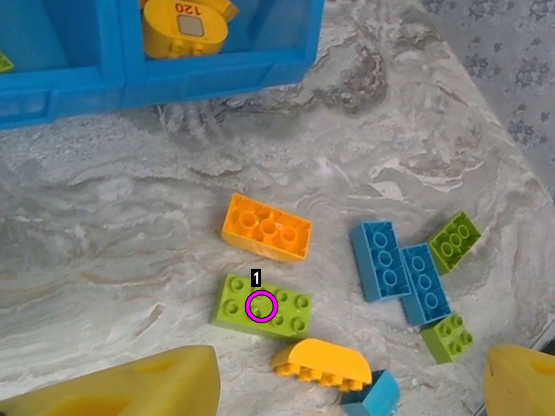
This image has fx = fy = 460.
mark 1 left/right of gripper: left
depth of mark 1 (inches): 12.1
